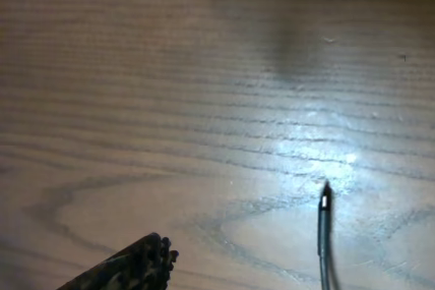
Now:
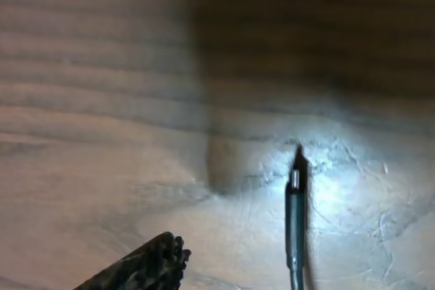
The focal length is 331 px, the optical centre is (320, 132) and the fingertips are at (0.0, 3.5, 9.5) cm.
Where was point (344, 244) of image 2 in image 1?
[354, 242]
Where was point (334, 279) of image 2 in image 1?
[348, 265]
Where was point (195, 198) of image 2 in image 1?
[260, 210]
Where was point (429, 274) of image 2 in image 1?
[411, 264]
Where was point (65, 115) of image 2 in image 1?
[186, 159]
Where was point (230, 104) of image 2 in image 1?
[284, 154]
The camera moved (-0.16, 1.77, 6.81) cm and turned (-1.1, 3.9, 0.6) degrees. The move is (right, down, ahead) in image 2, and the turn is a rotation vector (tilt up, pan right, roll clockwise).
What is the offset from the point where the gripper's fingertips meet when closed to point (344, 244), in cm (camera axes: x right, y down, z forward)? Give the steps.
In image 1: (354, 242)
Lens distortion: small
With the camera's turn undone = (354, 242) rotated by (1.1, -3.9, -0.6) degrees = (332, 234)
Disparity in x = 332 - 344 = -12 px
Pixels from centre = 332 - 320 = 12 px
Depth = (focal length * move right - pixels from centre * move ahead) / disparity = (331 * (-0.16) - 12 * 6.81) / (-12) = (-52.96 - 81.72) / (-12) = -134.68 / (-12) = 11.2 cm
Right of the camera = (x - centre x) * depth / focal length = (344 - 320) * 11.2 / 331 = 0.8 cm
Down from the camera = (y - centre y) * depth / focal length = (244 - 132) * 11.2 / 331 = 3.8 cm
From the fingertips = (right, down, depth) - fingertips = (0.8, 3.8, 11.2) - (0.0, 3.5, 9.5) = (0.8, 0.3, 1.7) cm
Between the fingers? maybe
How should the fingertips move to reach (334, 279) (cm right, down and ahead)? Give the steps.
In image 1: (348, 265)
Lens distortion: small
With the camera's turn undone = (348, 265) rotated by (1.1, -3.9, -0.6) degrees = (327, 257)
Disparity in y = 257 - 279 = -22 px
Pixels from centre = 257 - 132 = 125 px
Depth = (focal length * move down - pixels from centre * move ahead) / disparity = (331 * 1.77 - 125 * 6.81) / (-22) = (585.87 - 851.25) / (-22) = -265.38 / (-22) = 12.1 cm
Right of the camera = (x - centre x) * depth / focal length = (334 - 320) * 12.1 / 331 = 0.5 cm
Down from the camera = (y - centre y) * depth / focal length = (279 - 132) * 12.1 / 331 = 5.4 cm
From the fingertips = (right, down, depth) - fingertips = (0.5, 5.4, 12.1) - (0.0, 3.5, 9.5) = (0.5, 1.9, 2.6) cm
Between the fingers? no
